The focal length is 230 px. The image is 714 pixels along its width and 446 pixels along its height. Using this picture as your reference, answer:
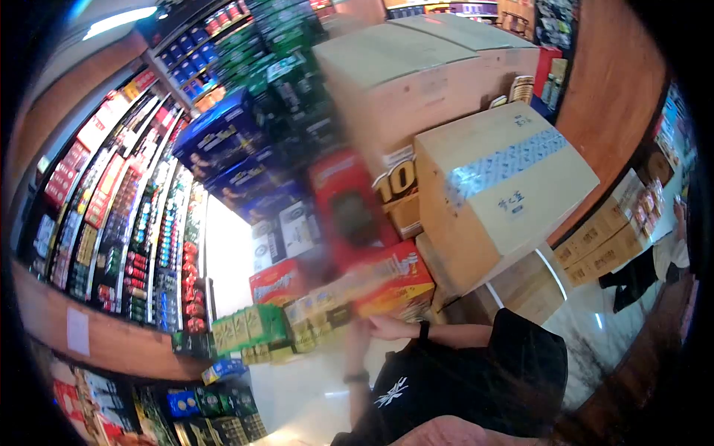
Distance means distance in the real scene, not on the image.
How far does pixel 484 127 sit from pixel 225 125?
2.545 ft

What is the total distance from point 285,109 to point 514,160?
910mm

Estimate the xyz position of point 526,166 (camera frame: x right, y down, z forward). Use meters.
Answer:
(0.316, -0.106, 0.329)

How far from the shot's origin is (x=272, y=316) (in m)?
0.714

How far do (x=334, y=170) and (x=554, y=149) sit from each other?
1.018m

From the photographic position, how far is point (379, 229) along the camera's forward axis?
36.06 inches

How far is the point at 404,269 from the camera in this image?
30.87 inches

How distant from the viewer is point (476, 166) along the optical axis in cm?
35.4

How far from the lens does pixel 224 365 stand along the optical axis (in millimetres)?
1317

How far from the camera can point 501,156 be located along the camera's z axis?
352 millimetres

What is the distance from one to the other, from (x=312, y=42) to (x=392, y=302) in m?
1.180

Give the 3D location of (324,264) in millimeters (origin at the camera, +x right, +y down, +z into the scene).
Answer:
(-138, 175, 959)

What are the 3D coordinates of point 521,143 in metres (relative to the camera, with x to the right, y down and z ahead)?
(0.329, -0.159, 0.349)

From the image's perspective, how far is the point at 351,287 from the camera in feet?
2.425

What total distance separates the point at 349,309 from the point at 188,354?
164.4cm

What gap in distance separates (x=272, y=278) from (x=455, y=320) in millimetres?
768

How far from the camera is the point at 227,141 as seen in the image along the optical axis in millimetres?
715

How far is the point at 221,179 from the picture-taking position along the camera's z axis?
83.6 cm
